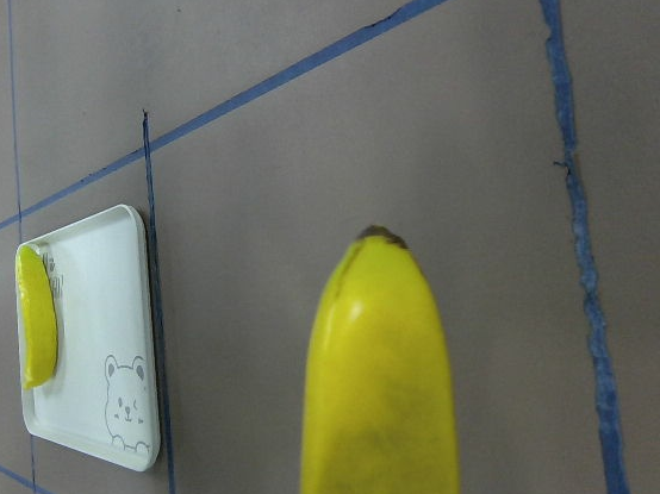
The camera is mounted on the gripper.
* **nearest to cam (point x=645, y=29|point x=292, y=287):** point x=645, y=29
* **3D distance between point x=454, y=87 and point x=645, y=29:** 9 cm
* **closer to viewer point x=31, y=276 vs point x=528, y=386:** point x=528, y=386
